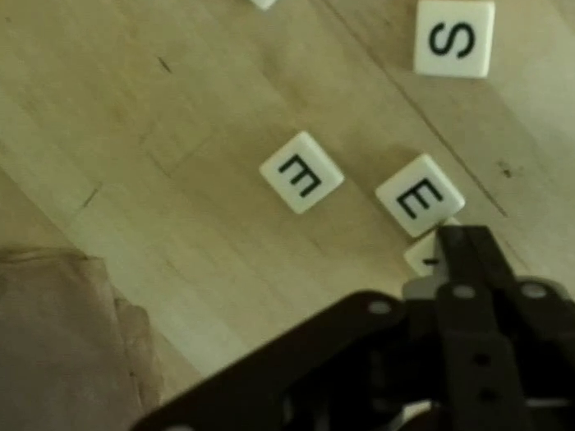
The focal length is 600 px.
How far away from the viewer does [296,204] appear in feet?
0.584

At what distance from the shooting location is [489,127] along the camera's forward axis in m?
0.157

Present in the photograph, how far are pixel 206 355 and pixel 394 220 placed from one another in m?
0.087

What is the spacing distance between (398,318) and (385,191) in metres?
0.060

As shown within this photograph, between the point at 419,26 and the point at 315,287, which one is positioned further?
the point at 315,287

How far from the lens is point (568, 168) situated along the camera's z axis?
15.4 cm

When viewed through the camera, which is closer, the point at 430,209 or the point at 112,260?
the point at 430,209

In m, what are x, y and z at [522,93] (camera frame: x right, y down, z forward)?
(0.061, -0.032, 0.151)

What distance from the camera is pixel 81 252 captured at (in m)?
0.216

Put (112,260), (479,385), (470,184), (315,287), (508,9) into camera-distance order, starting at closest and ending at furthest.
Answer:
(479,385)
(508,9)
(470,184)
(315,287)
(112,260)

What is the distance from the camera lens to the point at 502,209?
0.164 metres

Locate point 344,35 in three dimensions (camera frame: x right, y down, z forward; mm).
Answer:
(15, -48, 159)

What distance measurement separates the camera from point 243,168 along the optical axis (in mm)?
184

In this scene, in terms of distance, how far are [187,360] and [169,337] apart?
1.1 centimetres

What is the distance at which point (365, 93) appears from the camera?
0.163 meters

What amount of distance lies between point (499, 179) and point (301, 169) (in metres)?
0.056

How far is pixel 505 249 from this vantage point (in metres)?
0.169

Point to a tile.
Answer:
[423, 256]

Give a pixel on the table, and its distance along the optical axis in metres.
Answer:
[108, 14], 0.177 metres
